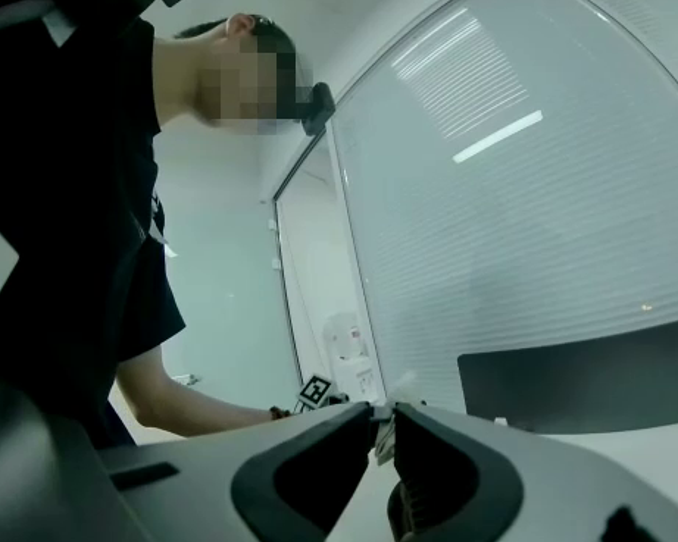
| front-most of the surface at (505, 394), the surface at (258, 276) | the surface at (505, 394) |
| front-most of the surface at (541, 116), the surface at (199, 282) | the surface at (541, 116) |
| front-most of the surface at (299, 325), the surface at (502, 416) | the surface at (502, 416) |
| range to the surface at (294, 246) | 2.11 m |
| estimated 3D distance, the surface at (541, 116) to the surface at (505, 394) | 0.74 m |
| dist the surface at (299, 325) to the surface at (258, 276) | 0.51 m |
